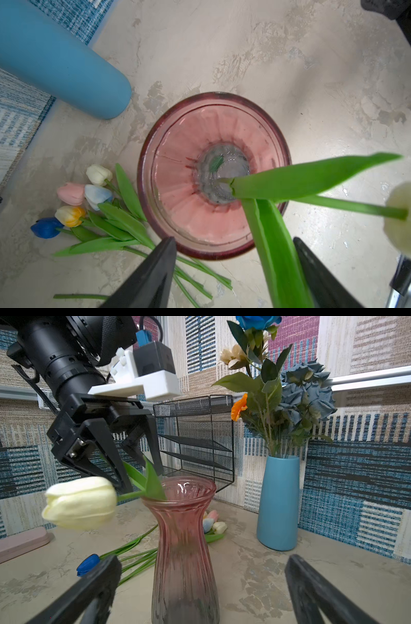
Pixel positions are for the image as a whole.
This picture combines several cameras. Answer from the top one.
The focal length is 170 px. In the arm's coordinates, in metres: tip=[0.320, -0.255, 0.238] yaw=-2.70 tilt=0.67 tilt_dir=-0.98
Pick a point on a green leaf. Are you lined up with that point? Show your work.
Green leaf: at (278, 266)
Spot straight below the gripper: (231, 241)
Gap right in the picture ≈ 0.023 m
Gap up in the picture ≈ -0.001 m
Picture right, in the arm's axes = (cos(yaw), sin(yaw)) = (cos(-2.70), sin(-2.70)) = (-0.904, -0.427)
Picture up, in the arm's axes = (-sin(yaw), cos(yaw)) = (0.427, -0.904)
Move = gap right × picture right + gap up × picture up = 0.023 × (-0.904, -0.427) + (-0.001) × (0.427, -0.904) = (-0.021, -0.009) m
Target = tip + move = (0.320, -0.255) + (-0.021, -0.009) = (0.299, -0.264) m
Distance to move = √((-0.021)² + (-0.009)²) = 0.023 m
Lined up (within 0.02 m)? 0.023 ≥ 0.02, so no
